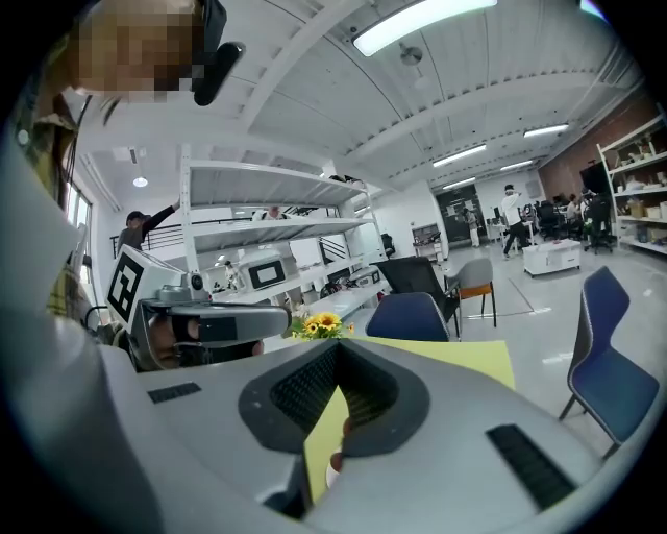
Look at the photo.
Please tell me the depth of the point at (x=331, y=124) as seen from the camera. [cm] 182.3 centimeters
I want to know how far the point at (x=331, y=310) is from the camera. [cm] 142.5 centimeters
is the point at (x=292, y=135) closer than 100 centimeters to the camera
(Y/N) N
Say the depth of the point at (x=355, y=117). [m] 1.747 meters
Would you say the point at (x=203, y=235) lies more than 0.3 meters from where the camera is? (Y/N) Y
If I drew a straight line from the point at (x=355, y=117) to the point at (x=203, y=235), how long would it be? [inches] 93.9 inches
